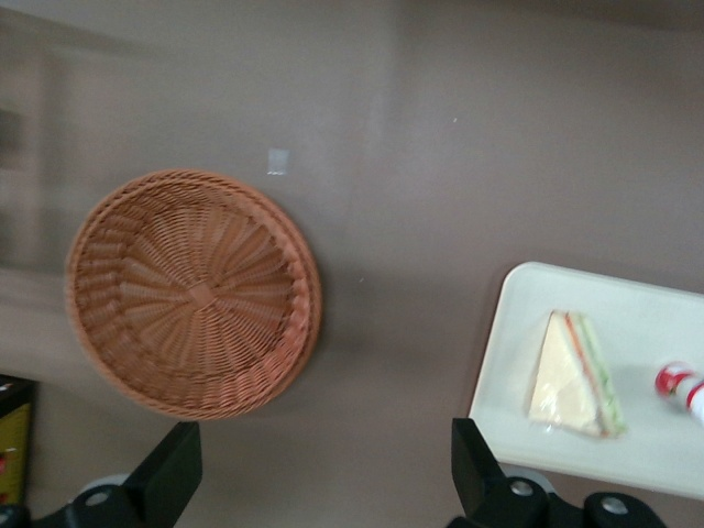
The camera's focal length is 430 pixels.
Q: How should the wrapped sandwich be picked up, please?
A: Please grip it gently so that its soft filling and bread are not squashed.
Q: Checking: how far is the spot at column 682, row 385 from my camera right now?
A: 52 centimetres
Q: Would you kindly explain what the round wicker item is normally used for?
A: It is normally used for holding or serving things such as bread or fruit.
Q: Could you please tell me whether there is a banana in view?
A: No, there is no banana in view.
